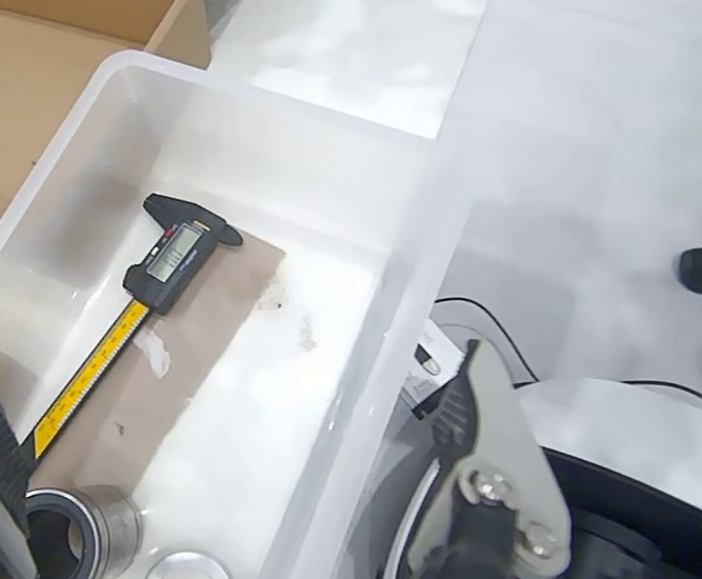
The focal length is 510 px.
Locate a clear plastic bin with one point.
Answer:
(267, 101)

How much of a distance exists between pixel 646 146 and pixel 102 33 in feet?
4.308

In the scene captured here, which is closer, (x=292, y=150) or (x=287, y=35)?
(x=292, y=150)

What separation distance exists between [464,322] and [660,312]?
0.406 meters

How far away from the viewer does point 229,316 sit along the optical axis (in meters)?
0.307

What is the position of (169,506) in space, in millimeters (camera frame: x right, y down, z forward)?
(-98, 121, 260)

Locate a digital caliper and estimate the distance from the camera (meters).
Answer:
(165,260), 0.299 meters

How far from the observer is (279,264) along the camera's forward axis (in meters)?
0.325

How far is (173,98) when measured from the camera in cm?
27.0

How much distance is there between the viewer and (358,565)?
10.29 inches

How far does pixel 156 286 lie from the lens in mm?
290

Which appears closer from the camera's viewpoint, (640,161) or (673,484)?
(673,484)

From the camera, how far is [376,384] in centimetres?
20.4

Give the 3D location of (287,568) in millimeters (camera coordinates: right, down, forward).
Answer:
(-31, 147, 255)

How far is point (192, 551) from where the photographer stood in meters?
0.254

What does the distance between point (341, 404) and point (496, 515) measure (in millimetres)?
210

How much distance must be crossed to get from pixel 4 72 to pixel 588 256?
1163 mm

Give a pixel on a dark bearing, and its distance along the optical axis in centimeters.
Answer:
(91, 528), 18.8 centimeters

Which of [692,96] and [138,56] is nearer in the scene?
[138,56]

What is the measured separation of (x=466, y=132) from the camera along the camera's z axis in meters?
1.323
